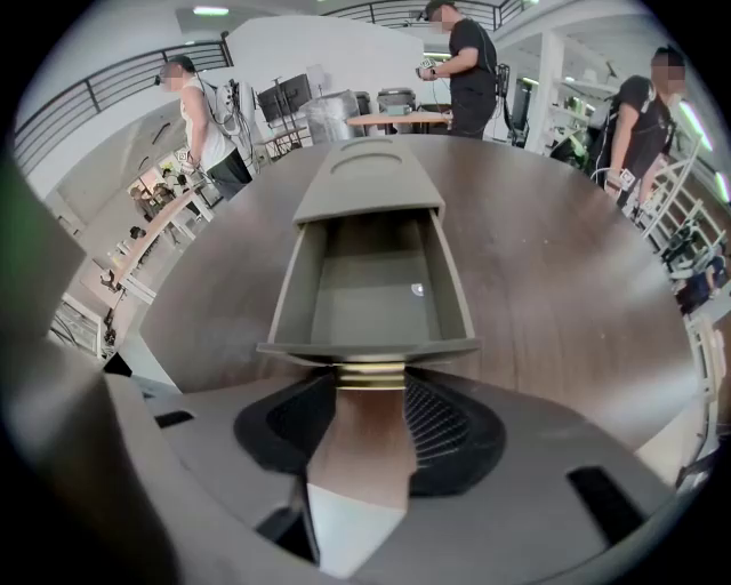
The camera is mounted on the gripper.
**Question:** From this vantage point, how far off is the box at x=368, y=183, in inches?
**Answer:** 5.4

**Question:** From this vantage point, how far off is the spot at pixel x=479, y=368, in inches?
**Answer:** 4.3

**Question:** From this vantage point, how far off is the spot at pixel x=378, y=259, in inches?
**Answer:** 5.4

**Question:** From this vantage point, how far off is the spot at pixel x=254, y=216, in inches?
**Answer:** 11.3

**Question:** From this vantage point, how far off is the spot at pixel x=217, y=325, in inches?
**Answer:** 6.4

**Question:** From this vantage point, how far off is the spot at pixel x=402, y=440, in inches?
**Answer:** 3.7

